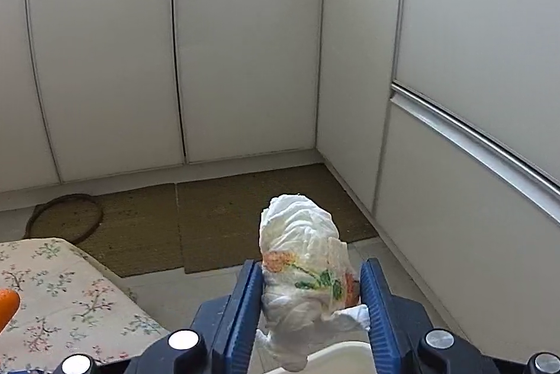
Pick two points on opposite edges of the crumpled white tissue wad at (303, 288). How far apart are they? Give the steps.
Real size ~ 5.5 cm
Edge pixels: (284, 194), (316, 350)
Apparent size = sqrt((316 - 284)**2 + (350 - 194)**2) = 159 px
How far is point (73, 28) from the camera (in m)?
0.717
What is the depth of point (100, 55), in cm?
78.2
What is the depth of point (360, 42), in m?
0.768
